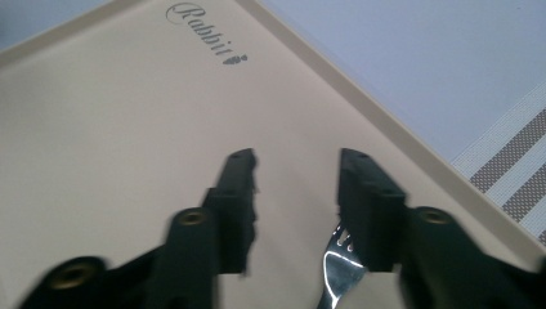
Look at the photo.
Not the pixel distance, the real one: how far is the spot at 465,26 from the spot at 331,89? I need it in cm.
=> It's about 13.6cm.
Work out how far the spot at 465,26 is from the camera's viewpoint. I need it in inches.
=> Roughly 9.2in.
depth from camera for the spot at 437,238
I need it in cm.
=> Looks like 6.3cm.
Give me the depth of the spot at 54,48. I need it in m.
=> Roughly 0.245m from the viewpoint.
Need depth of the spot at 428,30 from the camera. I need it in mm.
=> That's 235mm.
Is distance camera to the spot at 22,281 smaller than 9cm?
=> no
